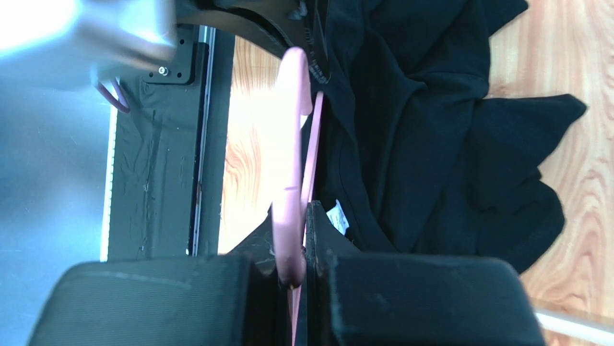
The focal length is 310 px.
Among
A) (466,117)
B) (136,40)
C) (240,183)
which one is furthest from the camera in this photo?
(240,183)

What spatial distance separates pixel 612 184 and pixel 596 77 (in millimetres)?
100

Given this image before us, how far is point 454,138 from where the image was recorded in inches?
9.47

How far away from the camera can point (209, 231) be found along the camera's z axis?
38.2cm

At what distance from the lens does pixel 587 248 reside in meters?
0.29

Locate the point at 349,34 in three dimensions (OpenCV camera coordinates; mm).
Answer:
(40, -116, 260)

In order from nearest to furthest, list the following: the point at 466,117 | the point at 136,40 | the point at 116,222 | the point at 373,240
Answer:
the point at 136,40 < the point at 466,117 < the point at 373,240 < the point at 116,222

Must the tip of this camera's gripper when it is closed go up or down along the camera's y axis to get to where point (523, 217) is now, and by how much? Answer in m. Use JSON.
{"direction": "down", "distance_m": 0.024}

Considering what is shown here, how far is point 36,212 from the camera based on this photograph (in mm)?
437

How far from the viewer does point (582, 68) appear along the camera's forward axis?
286 mm

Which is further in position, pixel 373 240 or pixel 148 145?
pixel 148 145

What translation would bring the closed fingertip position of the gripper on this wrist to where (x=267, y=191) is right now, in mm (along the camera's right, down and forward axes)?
(-40, 6, 210)

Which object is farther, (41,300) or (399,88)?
(41,300)

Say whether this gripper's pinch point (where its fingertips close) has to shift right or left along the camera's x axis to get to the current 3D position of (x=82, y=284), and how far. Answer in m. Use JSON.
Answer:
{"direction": "left", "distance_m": 0.023}

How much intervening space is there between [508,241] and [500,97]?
0.13 meters

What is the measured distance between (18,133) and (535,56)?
65.7 cm

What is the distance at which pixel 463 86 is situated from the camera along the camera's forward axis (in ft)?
0.81

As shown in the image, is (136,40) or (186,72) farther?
(186,72)

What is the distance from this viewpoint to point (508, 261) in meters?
0.28

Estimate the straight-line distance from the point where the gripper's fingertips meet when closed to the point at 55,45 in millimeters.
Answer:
110

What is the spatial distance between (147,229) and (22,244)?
0.706 ft

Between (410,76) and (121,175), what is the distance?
1.199ft

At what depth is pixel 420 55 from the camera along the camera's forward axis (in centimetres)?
28.8

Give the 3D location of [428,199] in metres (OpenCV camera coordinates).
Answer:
(0.102, 0.022, 0.253)

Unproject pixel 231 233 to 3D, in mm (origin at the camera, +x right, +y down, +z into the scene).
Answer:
(-85, 74, 370)

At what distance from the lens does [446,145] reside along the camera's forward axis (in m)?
0.24

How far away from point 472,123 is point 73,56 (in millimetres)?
266
